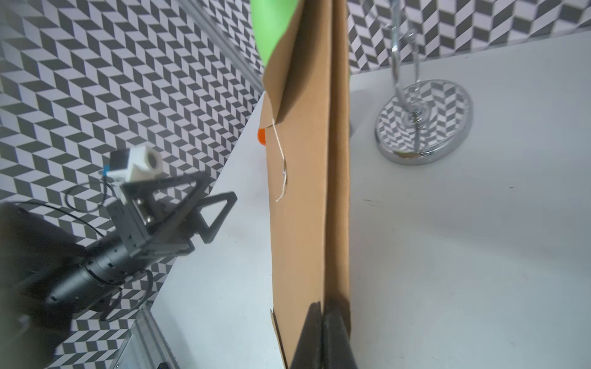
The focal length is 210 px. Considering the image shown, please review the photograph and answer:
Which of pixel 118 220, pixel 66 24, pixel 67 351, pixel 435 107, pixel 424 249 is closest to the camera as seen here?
pixel 118 220

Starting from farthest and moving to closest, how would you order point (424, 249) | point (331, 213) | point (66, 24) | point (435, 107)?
point (66, 24), point (435, 107), point (424, 249), point (331, 213)

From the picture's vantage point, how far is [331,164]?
87mm

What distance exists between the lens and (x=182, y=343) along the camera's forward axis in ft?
1.39

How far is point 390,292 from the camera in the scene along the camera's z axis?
27.1cm

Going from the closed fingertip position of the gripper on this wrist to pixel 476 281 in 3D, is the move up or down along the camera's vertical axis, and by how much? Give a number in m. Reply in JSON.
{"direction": "down", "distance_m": 0.044}

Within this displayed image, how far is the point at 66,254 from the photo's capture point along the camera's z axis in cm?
22.3

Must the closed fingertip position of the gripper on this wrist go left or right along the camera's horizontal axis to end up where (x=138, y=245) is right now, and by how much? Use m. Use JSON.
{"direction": "left", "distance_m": 0.172}

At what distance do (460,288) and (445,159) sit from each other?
164mm

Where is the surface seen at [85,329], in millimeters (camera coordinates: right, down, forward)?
(-506, 293, 470)

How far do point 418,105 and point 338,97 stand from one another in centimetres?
32.2

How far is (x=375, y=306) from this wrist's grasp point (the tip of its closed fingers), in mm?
218

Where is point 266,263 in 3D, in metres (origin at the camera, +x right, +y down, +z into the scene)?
(-0.075, 0.130, 0.393)

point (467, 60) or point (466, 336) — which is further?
point (467, 60)

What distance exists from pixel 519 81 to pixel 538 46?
0.06 metres

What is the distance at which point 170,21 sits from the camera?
0.53 metres

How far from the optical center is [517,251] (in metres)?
0.23

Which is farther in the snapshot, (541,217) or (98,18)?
(98,18)

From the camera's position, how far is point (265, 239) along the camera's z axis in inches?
16.52

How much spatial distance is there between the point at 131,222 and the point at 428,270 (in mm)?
339

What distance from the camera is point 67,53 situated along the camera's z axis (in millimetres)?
411

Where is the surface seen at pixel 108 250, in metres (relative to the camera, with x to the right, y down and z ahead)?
(-0.215, 0.060, 0.223)

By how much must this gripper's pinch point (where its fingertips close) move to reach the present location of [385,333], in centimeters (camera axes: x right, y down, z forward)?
(9.3, 11.4, 16.2)

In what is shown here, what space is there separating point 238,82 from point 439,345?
77.3 cm

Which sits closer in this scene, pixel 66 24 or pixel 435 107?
pixel 435 107

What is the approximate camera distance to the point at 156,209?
0.22 meters

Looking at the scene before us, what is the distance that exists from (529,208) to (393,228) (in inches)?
5.80
